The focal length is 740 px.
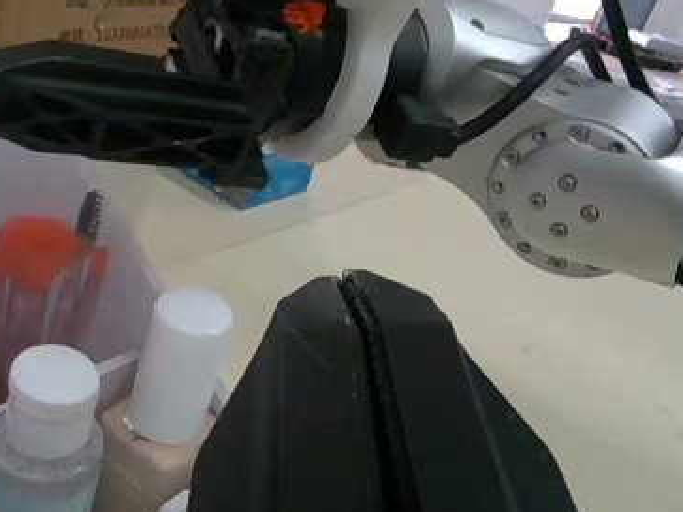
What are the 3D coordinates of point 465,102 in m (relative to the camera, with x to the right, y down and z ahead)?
(0.040, -0.050, 0.241)

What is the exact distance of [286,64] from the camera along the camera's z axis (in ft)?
0.652

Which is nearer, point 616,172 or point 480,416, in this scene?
point 480,416

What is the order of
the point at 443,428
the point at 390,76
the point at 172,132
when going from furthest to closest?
1. the point at 390,76
2. the point at 172,132
3. the point at 443,428

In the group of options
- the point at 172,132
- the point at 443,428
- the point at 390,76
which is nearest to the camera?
the point at 443,428

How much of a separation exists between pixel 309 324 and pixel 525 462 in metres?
0.025

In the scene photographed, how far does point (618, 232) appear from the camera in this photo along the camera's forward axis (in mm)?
239

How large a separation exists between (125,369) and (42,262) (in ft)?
0.179

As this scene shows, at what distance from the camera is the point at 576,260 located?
25.3 cm

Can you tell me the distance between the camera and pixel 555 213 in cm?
24.4

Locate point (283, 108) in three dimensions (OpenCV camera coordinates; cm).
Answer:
(-1.7, -4.2, 20.7)

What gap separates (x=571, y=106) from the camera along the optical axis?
0.768ft

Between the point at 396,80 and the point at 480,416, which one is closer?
the point at 480,416

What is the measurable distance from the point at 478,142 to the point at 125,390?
141 millimetres

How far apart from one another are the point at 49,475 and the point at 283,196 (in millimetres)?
423

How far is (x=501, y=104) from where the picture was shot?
0.760 ft

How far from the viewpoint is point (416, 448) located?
2.50 inches

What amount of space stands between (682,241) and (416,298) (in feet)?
0.581

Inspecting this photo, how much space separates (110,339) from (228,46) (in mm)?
123

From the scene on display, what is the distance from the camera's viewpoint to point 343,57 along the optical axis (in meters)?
0.205

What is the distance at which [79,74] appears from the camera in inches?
6.13

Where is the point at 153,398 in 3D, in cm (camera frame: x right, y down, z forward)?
(-5.6, 4.2, 21.8)

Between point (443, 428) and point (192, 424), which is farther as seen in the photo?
point (192, 424)
